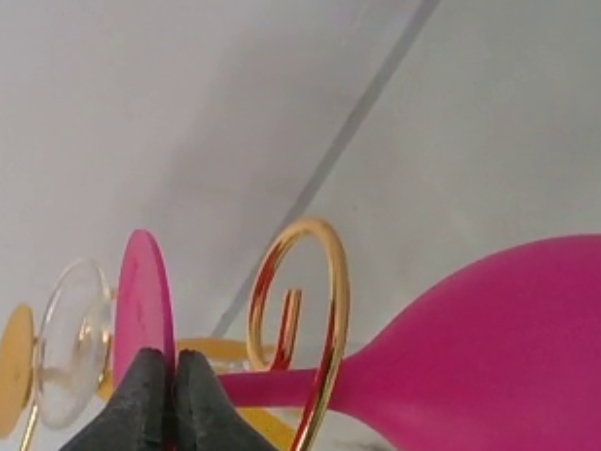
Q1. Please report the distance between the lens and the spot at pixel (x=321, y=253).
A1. Roughly 635 mm from the viewpoint.

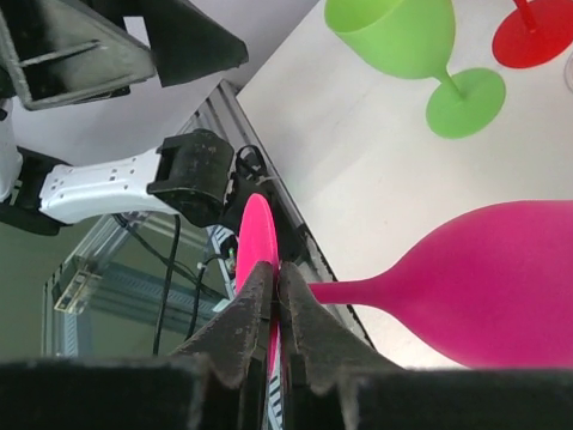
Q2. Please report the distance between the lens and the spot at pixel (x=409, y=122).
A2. Roughly 481 mm from the viewpoint.

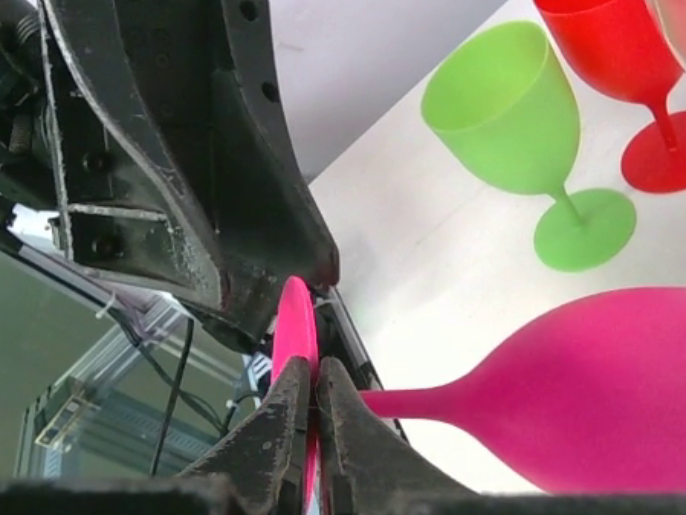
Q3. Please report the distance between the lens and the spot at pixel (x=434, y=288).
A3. Roughly 527 mm from the viewpoint.

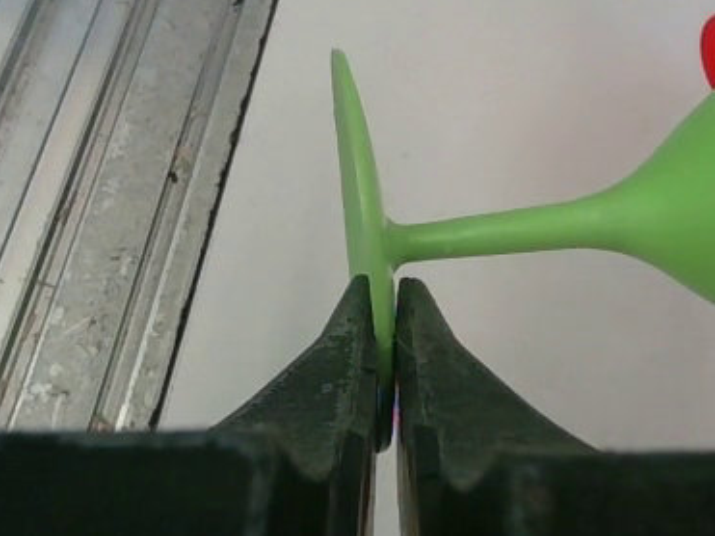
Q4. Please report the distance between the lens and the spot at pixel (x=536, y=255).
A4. Roughly 336 mm from the viewpoint.

